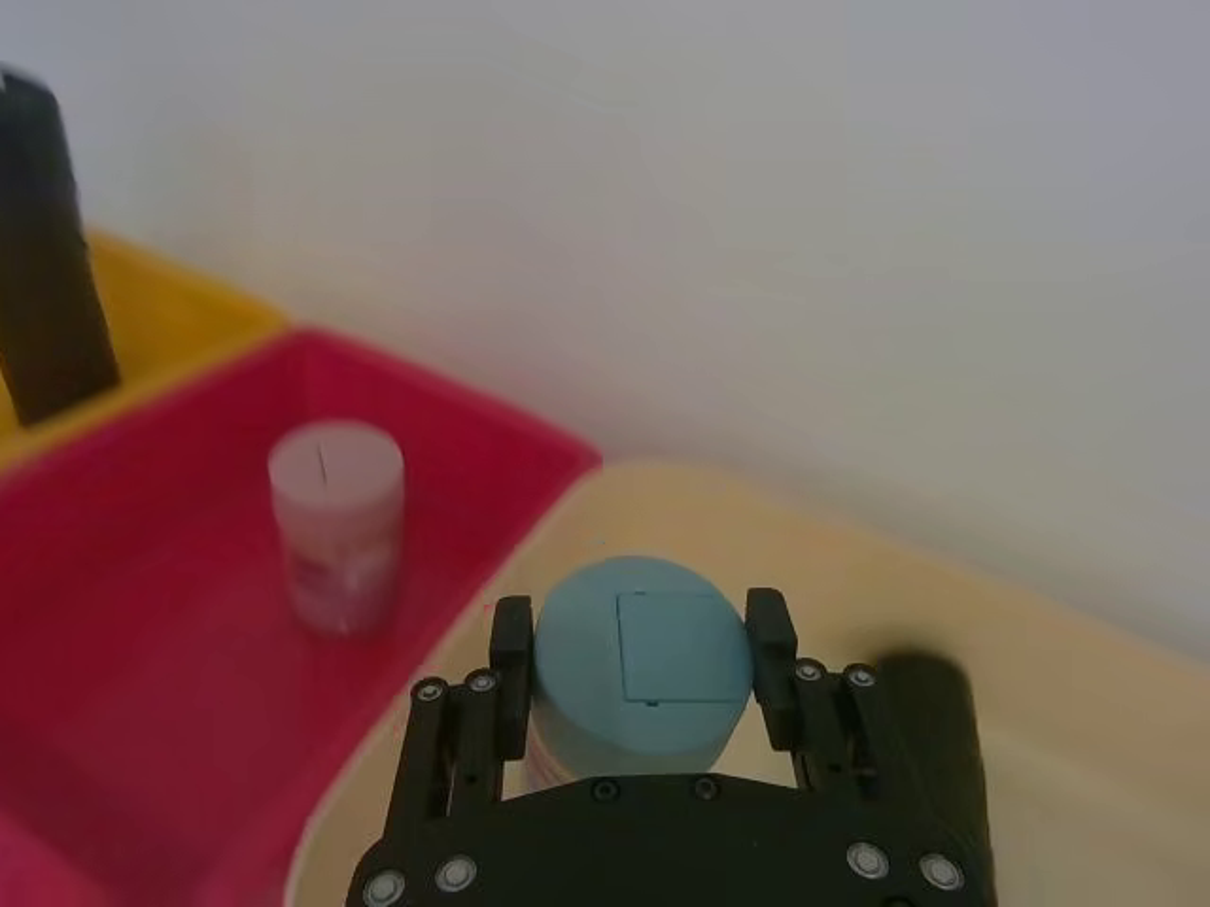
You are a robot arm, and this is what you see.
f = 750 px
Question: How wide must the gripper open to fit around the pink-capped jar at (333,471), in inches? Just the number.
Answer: 1.8

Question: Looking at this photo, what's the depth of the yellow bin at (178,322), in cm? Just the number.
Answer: 40.7

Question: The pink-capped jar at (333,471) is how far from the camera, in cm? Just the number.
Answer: 28.3

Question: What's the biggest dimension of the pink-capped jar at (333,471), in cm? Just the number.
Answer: 8.9

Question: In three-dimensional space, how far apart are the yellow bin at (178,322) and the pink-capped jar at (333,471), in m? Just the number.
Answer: 0.197

